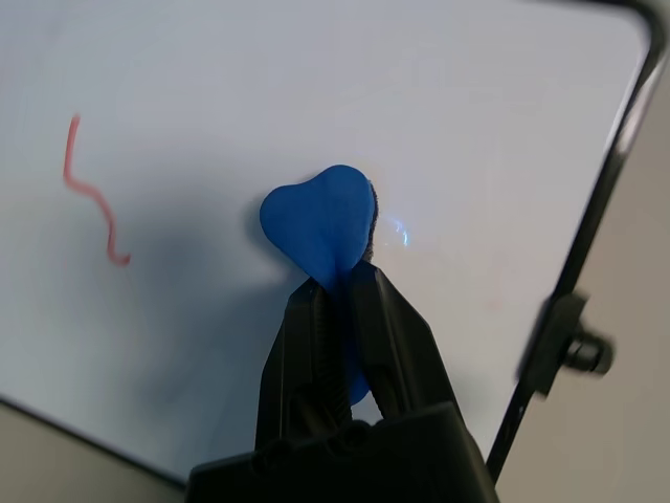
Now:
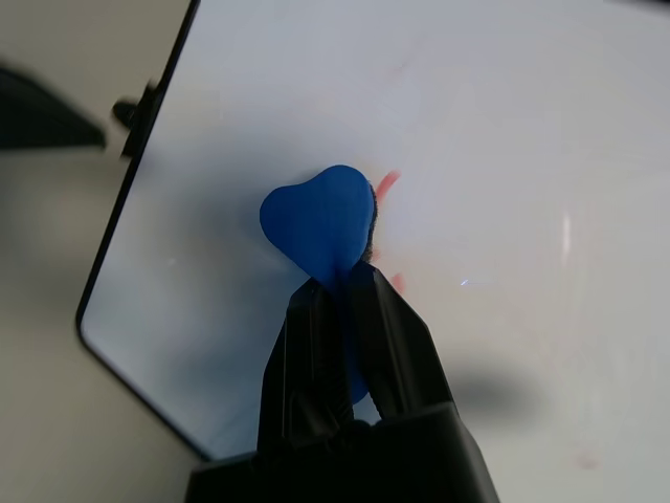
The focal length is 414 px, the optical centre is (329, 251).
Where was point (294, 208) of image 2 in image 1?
moved
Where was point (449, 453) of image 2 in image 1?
on the gripper
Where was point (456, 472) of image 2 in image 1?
on the gripper
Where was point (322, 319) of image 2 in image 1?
on the gripper
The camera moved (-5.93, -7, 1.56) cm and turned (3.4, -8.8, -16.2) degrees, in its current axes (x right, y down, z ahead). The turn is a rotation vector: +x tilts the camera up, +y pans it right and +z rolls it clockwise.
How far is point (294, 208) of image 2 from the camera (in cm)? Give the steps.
In image 1: it moved, so can't triangulate
Depth by eye ≈ 12.9 cm
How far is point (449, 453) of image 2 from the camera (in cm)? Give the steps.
In image 1: it moves with the camera, so can't triangulate
Depth by eye ≈ 6.0 cm
